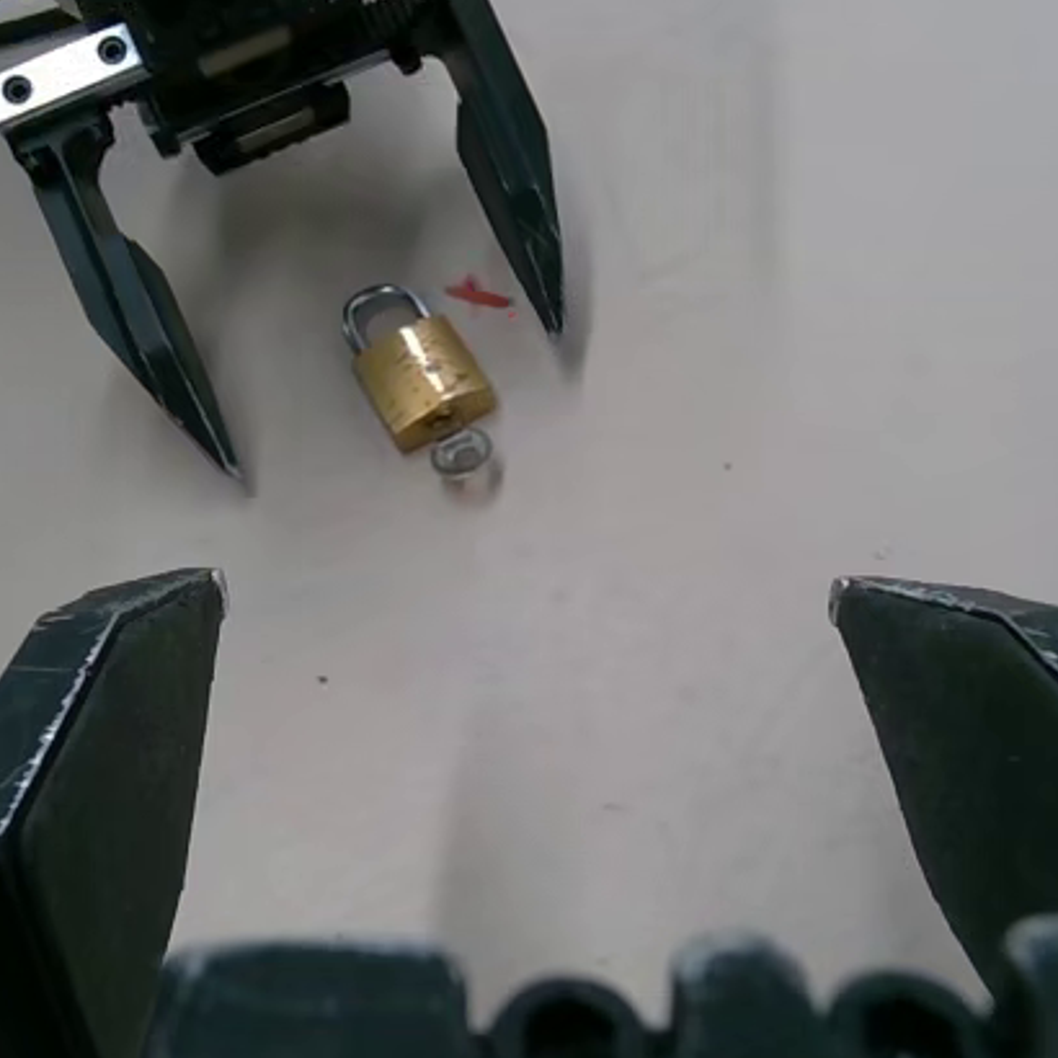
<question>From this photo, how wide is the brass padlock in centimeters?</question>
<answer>My estimate is 2.2 centimeters.</answer>
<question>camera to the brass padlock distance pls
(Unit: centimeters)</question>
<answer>Roughly 20.2 centimeters.</answer>
